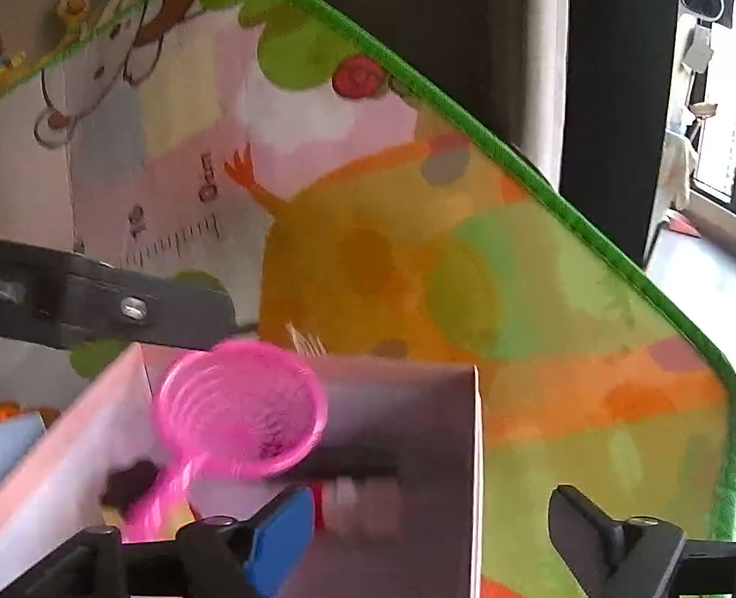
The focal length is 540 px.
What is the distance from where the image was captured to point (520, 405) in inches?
12.47

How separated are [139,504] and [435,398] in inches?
5.98

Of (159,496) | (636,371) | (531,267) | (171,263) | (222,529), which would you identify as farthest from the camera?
(171,263)

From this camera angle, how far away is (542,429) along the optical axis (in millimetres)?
303

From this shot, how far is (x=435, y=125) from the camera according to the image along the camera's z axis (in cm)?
37.9

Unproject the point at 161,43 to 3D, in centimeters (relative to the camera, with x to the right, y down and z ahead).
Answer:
(-21.2, -26.1, 47.6)

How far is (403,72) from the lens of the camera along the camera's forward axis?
1.273 feet

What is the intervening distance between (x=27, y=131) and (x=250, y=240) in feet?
1.271

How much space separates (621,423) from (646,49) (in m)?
0.844

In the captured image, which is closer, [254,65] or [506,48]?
[254,65]

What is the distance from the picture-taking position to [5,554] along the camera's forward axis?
0.561 ft

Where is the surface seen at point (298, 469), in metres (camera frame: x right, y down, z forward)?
(-0.037, 0.086, 0.267)

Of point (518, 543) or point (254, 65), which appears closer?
point (518, 543)

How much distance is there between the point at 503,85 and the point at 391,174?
1.389ft

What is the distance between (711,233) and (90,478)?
320.6 cm

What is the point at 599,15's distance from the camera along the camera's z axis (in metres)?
0.805

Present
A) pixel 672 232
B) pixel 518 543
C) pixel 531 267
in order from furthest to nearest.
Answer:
1. pixel 672 232
2. pixel 531 267
3. pixel 518 543

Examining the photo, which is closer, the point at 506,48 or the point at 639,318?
the point at 639,318

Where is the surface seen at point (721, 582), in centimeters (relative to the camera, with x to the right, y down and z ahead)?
(5.8, 4.6, 6.6)

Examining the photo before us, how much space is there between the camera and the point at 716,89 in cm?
272.2

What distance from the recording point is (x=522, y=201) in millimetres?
357

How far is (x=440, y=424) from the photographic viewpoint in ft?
0.873

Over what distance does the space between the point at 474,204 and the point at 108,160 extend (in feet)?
1.249
